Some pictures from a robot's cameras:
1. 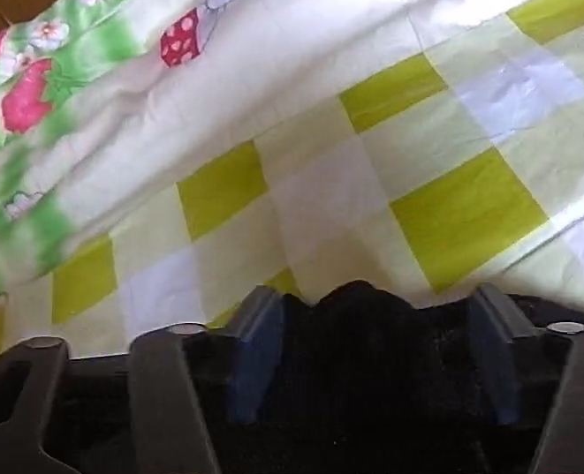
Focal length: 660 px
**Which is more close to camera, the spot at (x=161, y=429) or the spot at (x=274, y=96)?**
the spot at (x=161, y=429)

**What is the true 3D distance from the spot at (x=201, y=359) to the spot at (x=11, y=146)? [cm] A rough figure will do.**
Somewhere around 52 centimetres.

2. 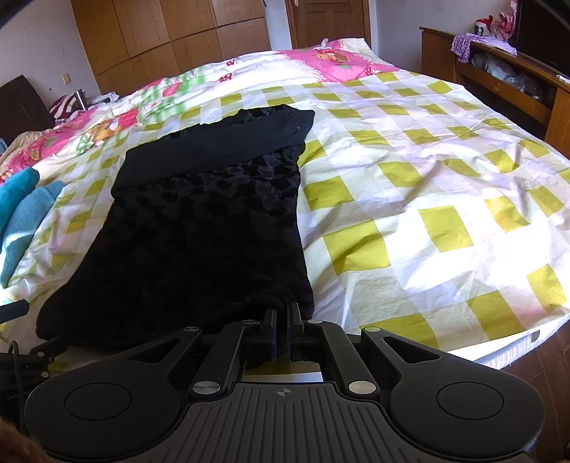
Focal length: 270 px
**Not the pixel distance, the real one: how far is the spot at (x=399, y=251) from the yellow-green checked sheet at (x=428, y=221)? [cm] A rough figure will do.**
5 centimetres

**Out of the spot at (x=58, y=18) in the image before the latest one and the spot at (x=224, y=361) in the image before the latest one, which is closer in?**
The closer one is the spot at (x=224, y=361) in the image before the latest one.

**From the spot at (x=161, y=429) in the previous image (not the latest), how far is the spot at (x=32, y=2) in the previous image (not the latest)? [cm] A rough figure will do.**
Estimated: 220 centimetres.

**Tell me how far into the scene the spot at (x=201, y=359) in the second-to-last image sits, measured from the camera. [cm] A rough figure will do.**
Close to 9 centimetres.

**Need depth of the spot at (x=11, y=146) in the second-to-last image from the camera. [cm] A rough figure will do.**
55 centimetres, roughly.

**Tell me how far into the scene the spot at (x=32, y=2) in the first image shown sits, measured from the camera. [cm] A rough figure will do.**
I'd say 195 centimetres.

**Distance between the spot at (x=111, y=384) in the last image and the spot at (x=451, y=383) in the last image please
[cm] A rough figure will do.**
About 9 centimetres apart.

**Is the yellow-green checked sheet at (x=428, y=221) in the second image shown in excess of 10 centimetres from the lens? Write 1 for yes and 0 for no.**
1

